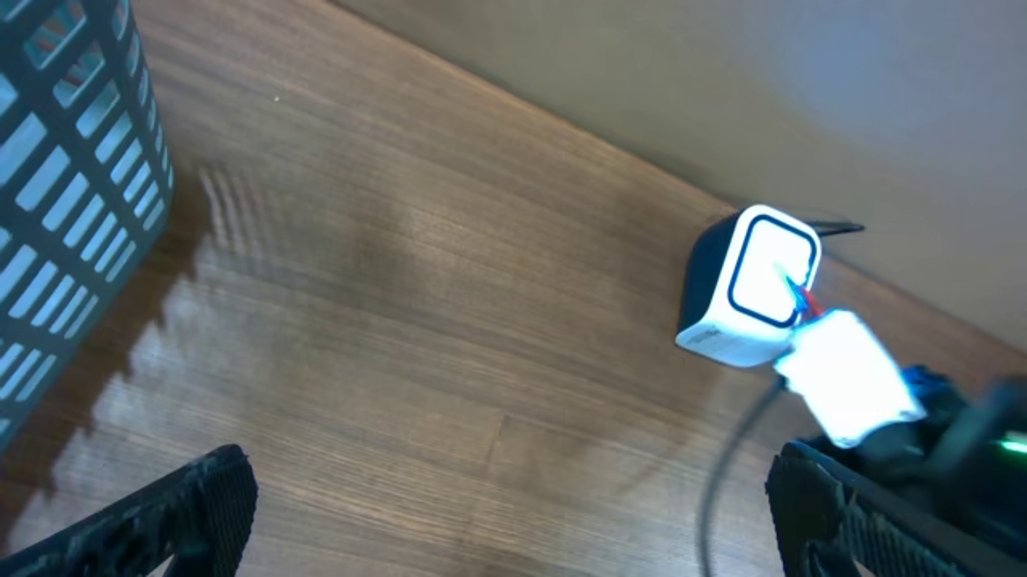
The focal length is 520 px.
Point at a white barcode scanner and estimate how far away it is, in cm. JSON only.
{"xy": [758, 249], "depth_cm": 42.7}
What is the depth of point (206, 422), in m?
0.33
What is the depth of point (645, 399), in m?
0.45
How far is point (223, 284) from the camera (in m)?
0.36
